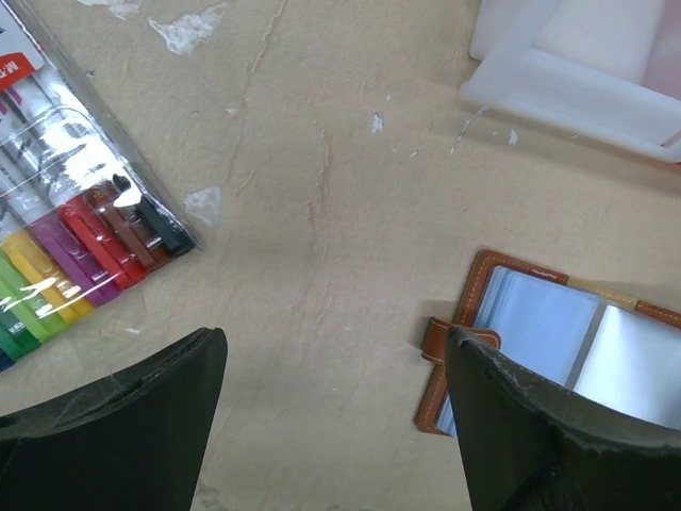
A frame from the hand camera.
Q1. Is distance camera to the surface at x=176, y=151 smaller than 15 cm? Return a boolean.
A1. false

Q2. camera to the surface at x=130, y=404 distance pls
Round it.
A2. about 9 cm

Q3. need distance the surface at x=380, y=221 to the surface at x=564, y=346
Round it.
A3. about 13 cm

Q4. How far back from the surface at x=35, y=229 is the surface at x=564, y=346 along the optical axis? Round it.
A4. about 7 cm

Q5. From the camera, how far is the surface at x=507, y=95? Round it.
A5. about 19 cm

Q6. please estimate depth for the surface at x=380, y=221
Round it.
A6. about 22 cm

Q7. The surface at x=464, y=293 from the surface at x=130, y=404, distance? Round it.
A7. about 18 cm

